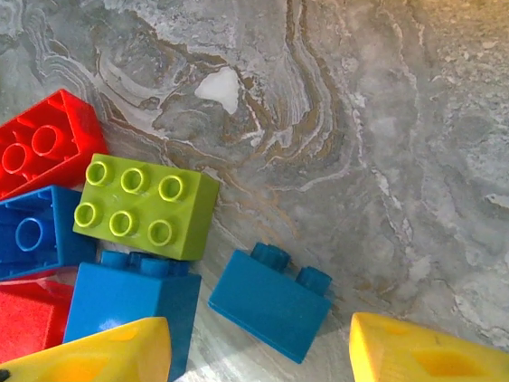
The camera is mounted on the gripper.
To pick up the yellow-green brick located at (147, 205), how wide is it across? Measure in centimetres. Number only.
3.1
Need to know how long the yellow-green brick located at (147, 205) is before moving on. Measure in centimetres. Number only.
5.0
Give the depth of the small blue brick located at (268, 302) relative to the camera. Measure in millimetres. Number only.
100
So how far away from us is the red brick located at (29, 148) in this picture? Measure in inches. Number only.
5.8
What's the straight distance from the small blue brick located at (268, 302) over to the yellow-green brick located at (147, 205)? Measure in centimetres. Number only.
5.7
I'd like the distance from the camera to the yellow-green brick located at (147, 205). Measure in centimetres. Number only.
12.7
